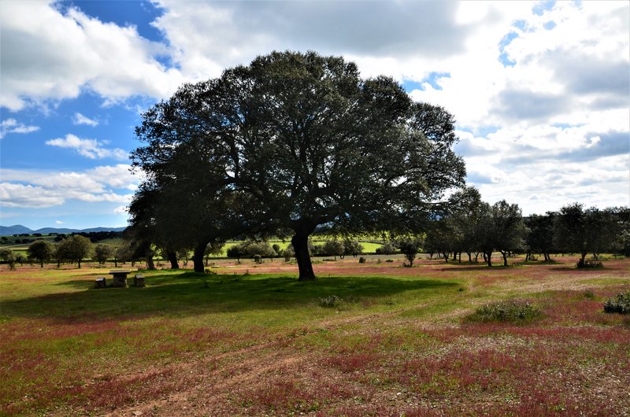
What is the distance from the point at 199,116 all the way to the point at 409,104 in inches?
841

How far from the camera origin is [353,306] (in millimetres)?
22672

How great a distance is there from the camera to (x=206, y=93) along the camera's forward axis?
125ft

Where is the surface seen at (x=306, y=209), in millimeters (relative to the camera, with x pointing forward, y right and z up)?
(31656, -705, -101)

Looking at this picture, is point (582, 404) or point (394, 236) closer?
point (582, 404)

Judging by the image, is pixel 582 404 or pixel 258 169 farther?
pixel 258 169

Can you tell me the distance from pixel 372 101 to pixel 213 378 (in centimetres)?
3208

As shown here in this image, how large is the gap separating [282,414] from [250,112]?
29991mm

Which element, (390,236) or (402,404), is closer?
(402,404)

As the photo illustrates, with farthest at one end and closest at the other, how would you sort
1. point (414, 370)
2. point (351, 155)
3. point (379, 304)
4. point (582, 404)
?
1. point (351, 155)
2. point (379, 304)
3. point (414, 370)
4. point (582, 404)

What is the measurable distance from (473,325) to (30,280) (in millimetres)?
48852

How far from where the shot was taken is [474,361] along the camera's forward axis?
11148 mm

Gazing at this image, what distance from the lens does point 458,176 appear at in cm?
3656

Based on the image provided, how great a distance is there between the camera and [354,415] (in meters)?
7.98

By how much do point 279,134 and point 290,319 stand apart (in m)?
21.5

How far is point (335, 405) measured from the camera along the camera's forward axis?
8555mm

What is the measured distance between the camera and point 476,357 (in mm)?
11523

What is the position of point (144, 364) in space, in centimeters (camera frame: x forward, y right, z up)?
(1196, -549, -503)

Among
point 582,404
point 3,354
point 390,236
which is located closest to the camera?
point 582,404

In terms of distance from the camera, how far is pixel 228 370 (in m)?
11.2

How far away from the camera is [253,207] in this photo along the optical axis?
111 ft

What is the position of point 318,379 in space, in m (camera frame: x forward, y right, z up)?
(10.15, 0.10, -4.68)

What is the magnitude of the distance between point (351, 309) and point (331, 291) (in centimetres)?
741
